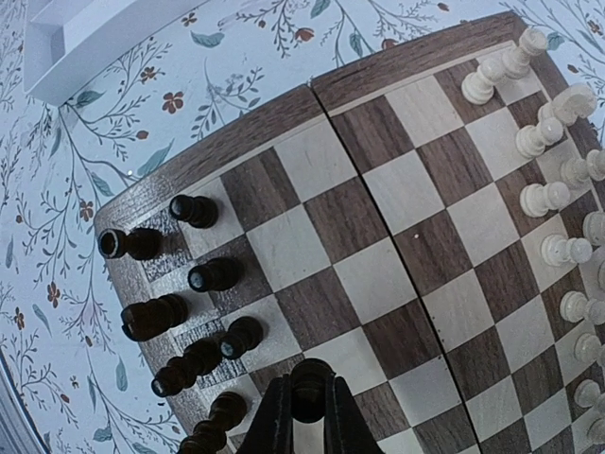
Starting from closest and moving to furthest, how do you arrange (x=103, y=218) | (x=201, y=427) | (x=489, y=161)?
(x=201, y=427)
(x=489, y=161)
(x=103, y=218)

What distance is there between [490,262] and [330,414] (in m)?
0.106

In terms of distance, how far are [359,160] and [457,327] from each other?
0.293 ft

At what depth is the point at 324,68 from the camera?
0.174 metres

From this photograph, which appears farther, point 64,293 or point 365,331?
point 64,293

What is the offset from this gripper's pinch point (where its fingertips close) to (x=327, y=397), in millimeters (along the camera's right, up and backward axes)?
(5, 7, 18)

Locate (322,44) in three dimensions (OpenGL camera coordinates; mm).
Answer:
(11, 109, -175)

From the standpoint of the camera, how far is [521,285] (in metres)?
0.129

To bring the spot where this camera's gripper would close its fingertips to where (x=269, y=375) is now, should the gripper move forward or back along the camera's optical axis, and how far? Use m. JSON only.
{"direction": "forward", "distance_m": 0.048}

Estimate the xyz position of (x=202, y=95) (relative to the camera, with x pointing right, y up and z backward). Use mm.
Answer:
(-63, 80, -182)

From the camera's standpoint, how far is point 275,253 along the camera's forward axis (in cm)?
14.4

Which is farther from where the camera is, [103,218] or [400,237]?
[103,218]

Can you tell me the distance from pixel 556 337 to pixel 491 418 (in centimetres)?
5.4

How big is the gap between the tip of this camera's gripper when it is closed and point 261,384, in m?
0.058

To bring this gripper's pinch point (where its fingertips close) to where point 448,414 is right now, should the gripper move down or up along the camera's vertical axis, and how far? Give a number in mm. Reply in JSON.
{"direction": "down", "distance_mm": 41}

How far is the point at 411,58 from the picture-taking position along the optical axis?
14.3 centimetres

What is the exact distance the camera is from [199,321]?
147mm

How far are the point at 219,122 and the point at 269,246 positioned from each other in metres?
0.085

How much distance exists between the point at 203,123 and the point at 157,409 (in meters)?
0.185

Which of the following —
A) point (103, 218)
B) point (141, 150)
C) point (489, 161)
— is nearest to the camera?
point (489, 161)

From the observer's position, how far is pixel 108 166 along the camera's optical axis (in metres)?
0.188

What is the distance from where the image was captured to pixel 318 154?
0.475 feet

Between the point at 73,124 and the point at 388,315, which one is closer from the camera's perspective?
the point at 388,315

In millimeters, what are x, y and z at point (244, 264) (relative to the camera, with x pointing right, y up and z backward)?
(-27, -18, -146)

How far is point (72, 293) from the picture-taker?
186mm

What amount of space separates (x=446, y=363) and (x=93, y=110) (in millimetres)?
276

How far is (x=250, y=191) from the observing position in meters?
0.148
